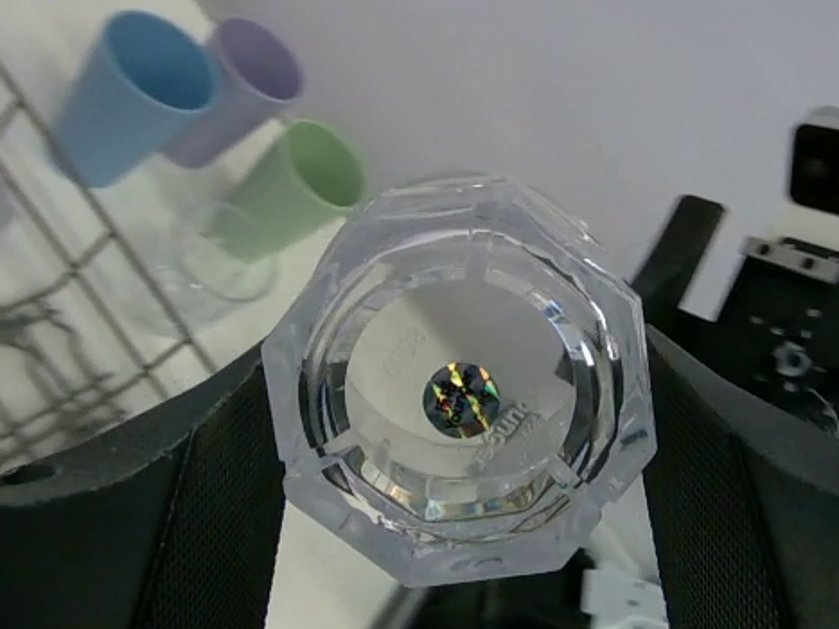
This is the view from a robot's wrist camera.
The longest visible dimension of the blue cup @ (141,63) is 138 mm.
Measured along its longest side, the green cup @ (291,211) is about 139 mm.
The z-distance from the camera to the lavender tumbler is 620 mm.
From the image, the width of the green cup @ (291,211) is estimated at 69 mm.
